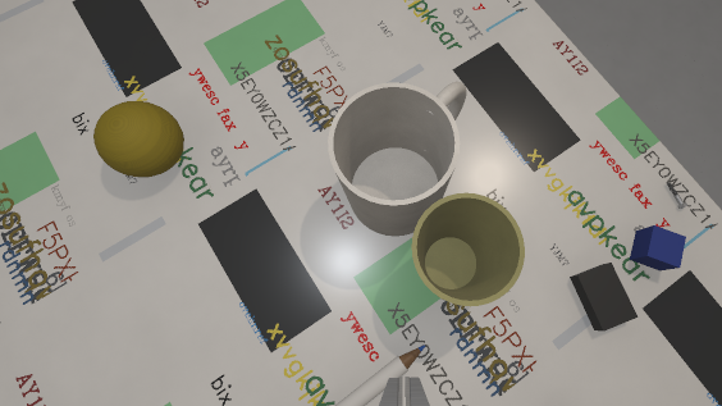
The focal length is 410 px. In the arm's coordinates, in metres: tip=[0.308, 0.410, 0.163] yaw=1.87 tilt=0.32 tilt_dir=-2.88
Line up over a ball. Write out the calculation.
Ball: pixel (138, 138)
Spot straight below the gripper: (400, 340)
Offset right in the picture ≈ -0.182 m
Offset up in the picture ≈ 0.138 m
Picture right, in the arm's axes = (cos(yaw), sin(yaw)) = (cos(1.87), sin(1.87)) = (-0.295, 0.956)
Picture up, in the arm's axes = (-sin(yaw), cos(yaw)) = (-0.956, -0.295)
Move = offset right * picture right + offset up * picture up = -0.182 * (-0.295, 0.956) + 0.138 * (-0.956, -0.295) = (-0.078, -0.215) m
New position = tip + move = (0.308, 0.410) + (-0.078, -0.215) = (0.230, 0.195) m
Length of the move = sqrt((-0.078)^2 + (-0.215)^2) = 0.229 m
Lined up before moving (within 0.02 m)? 0.229 >= 0.02, so no
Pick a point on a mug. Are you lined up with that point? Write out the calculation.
Mug: pixel (396, 151)
Spot straight below the gripper: (400, 340)
Offset right in the picture ≈ -0.004 m
Offset up in the picture ≈ 0.147 m
Picture right, in the arm's axes = (cos(yaw), sin(yaw)) = (cos(1.87), sin(1.87)) = (-0.295, 0.956)
Picture up, in the arm's axes = (-sin(yaw), cos(yaw)) = (-0.956, -0.295)
Move = offset right * picture right + offset up * picture up = -0.004 * (-0.295, 0.956) + 0.147 * (-0.956, -0.295) = (-0.139, -0.047) m
New position = tip + move = (0.308, 0.410) + (-0.139, -0.047) = (0.169, 0.363) m
Length of the move = sqrt((-0.139)^2 + (-0.047)^2) = 0.147 m
Lined up (within 0.02 m)? 0.147 >= 0.02, so no
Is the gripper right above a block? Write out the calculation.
Block: pixel (603, 297)
Spot straight below the gripper: (400, 340)
Offset right in the picture ≈ 0.147 m
Offset up in the picture ≈ 0.029 m
Picture right, in the arm's axes = (cos(yaw), sin(yaw)) = (cos(1.87), sin(1.87)) = (-0.295, 0.956)
Picture up, in the arm's axes = (-sin(yaw), cos(yaw)) = (-0.956, -0.295)
Move = offset right * picture right + offset up * picture up = 0.147 * (-0.295, 0.956) + 0.029 * (-0.956, -0.295) = (-0.071, 0.132) m
New position = tip + move = (0.308, 0.410) + (-0.071, 0.132) = (0.237, 0.542) m
Length of the move = sqrt((-0.071)^2 + 0.132^2) = 0.150 m
Lined up (within 0.02 m)? 0.150 >= 0.02, so no
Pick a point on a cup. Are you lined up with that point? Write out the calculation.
Cup: pixel (467, 249)
Spot straight below the gripper: (400, 340)
Offset right in the picture ≈ 0.052 m
Offset up in the picture ≈ 0.067 m
Picture right, in the arm's axes = (cos(yaw), sin(yaw)) = (cos(1.87), sin(1.87)) = (-0.295, 0.956)
Picture up, in the arm's axes = (-sin(yaw), cos(yaw)) = (-0.956, -0.295)
Move = offset right * picture right + offset up * picture up = 0.052 * (-0.295, 0.956) + 0.067 * (-0.956, -0.295) = (-0.079, 0.030) m
New position = tip + move = (0.308, 0.410) + (-0.079, 0.030) = (0.229, 0.440) m
Length of the move = sqrt((-0.079)^2 + 0.030^2) = 0.085 m
Lined up (within 0.02 m)? 0.085 >= 0.02, so no
